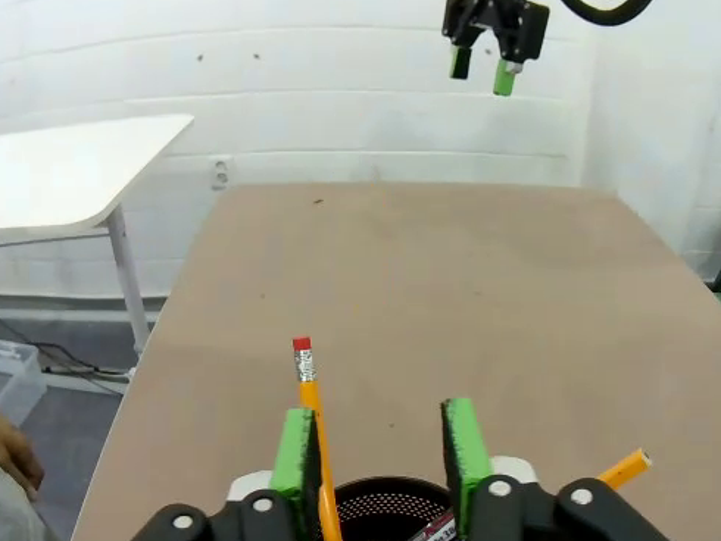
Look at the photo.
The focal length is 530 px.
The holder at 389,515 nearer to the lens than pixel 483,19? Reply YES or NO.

YES

